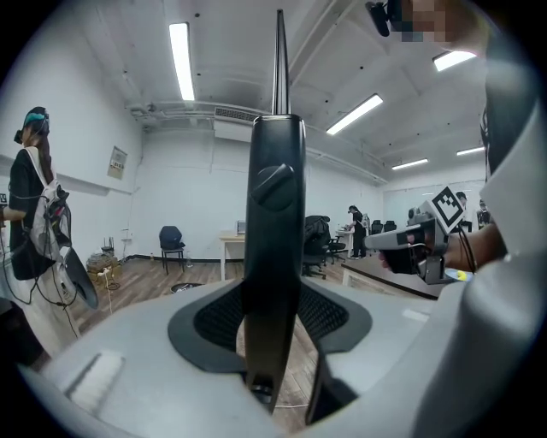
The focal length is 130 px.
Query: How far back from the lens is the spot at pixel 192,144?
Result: 259.7 centimetres
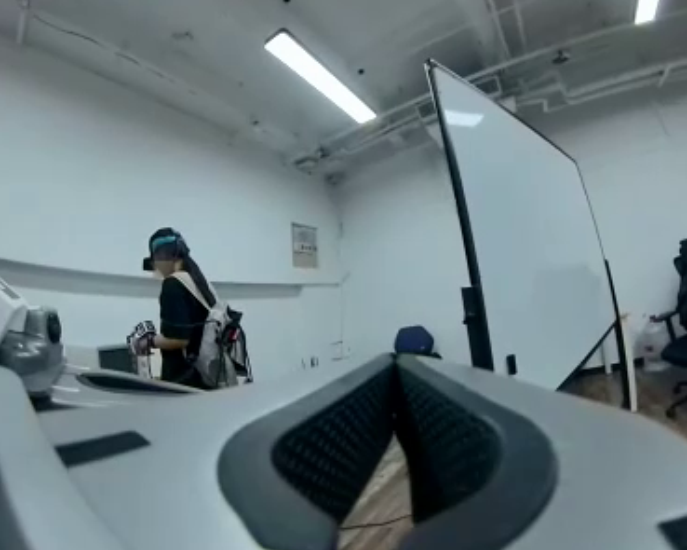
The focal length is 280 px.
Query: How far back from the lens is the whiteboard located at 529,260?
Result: 61.3 centimetres
